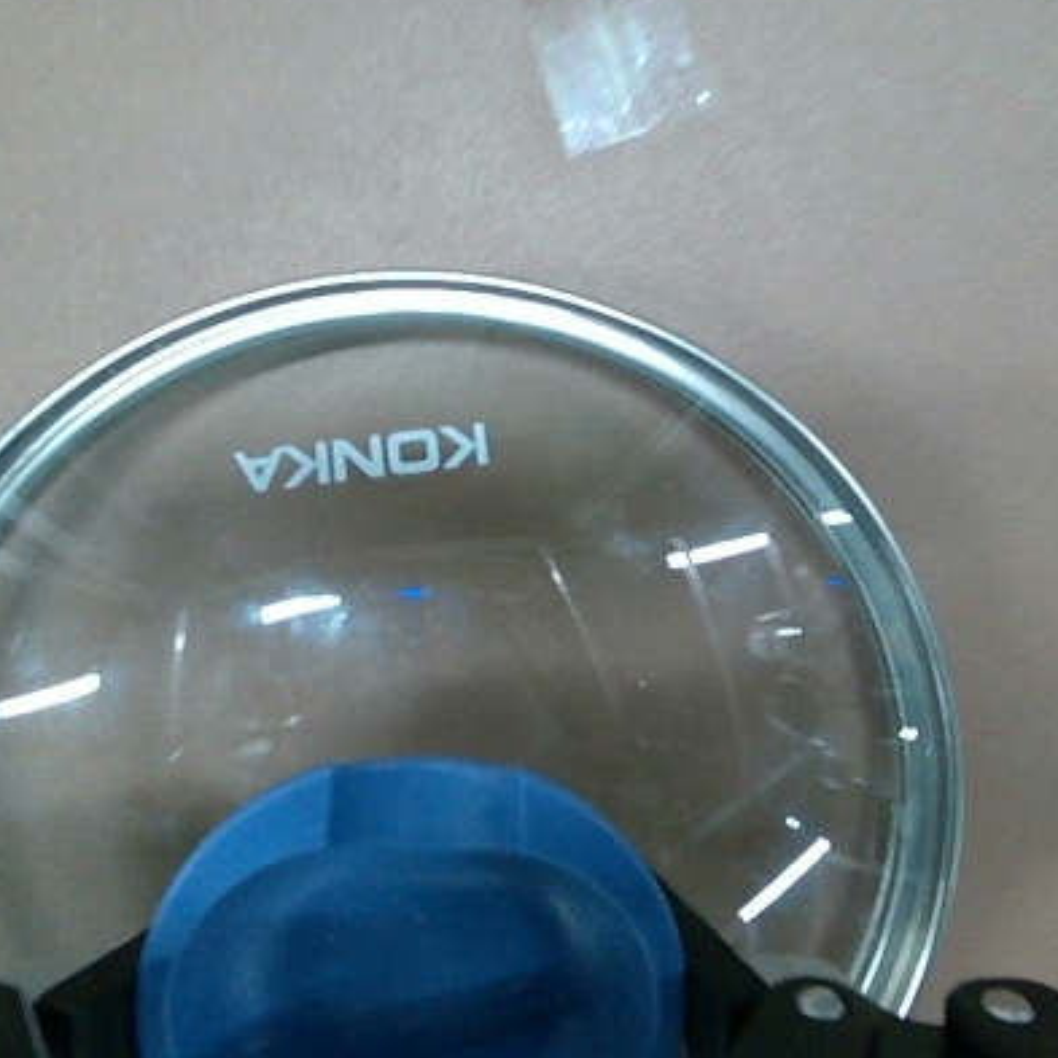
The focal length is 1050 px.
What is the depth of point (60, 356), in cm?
17.0
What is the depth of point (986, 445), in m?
0.171
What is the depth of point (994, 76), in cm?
16.3
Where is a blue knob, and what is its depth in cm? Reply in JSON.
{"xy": [421, 930], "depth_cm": 11.7}
